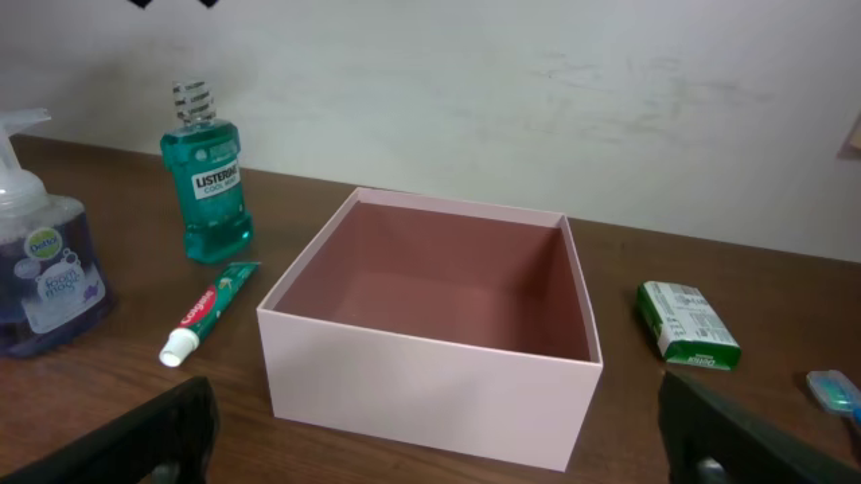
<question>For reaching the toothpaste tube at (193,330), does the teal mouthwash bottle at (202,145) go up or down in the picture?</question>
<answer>down</answer>
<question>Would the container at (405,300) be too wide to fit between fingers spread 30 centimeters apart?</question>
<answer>no</answer>
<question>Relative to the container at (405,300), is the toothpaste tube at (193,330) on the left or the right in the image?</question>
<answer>left</answer>
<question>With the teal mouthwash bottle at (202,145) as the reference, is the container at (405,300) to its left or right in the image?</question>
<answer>right</answer>
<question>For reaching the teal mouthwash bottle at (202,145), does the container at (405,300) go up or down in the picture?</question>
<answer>up</answer>
